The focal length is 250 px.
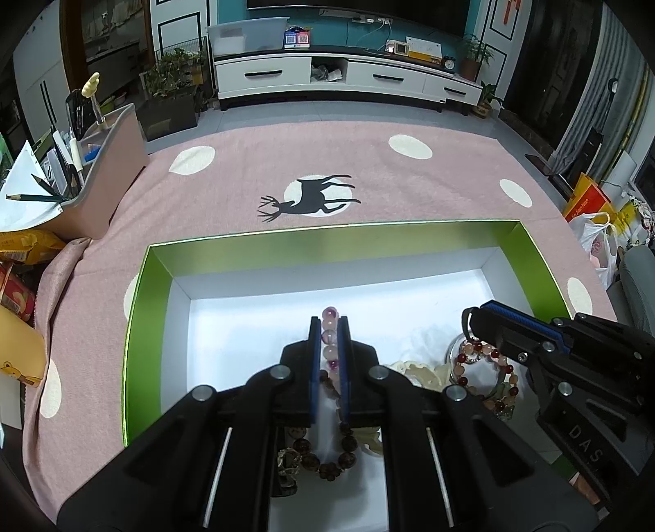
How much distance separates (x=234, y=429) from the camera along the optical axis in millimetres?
51

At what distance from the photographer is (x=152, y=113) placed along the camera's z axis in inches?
40.97

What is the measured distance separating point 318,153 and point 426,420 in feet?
1.032

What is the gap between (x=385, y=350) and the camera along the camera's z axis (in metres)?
0.171

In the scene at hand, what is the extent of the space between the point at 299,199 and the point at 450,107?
2.236 metres

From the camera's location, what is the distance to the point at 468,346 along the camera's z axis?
0.544 feet

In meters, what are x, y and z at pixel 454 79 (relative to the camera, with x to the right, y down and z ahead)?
(0.974, -1.385, 1.379)

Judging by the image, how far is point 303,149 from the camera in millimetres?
314

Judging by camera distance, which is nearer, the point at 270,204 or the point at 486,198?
the point at 270,204

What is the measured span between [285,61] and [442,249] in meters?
1.592

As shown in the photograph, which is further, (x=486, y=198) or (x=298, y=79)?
(x=298, y=79)

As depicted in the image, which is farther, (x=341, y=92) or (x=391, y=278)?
(x=341, y=92)

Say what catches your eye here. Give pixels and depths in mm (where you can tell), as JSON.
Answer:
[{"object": "brown bead bracelet", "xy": [329, 470]}, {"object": "pink bead bracelet", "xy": [330, 314]}, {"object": "green box", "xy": [328, 242], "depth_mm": 147}, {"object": "pink spotted cloth", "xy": [369, 176], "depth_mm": 289}]

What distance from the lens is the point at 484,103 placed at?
1702 millimetres

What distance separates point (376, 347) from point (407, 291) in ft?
0.184

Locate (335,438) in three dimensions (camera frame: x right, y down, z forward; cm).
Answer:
(0.5, 11.5, 13.2)

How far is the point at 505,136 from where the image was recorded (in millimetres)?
1650

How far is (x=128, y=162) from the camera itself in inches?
9.61
